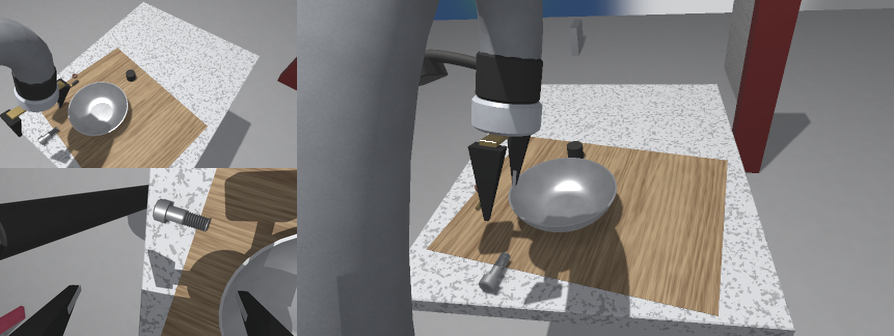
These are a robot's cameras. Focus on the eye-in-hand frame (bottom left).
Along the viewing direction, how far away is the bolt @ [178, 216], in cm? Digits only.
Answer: 26.0
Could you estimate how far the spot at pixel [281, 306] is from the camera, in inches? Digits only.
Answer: 10.4
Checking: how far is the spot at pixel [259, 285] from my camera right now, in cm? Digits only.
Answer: 26.0
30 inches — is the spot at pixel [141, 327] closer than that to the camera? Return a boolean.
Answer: True
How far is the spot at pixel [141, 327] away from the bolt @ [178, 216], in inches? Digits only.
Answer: 6.9
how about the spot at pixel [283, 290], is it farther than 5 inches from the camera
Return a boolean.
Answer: True
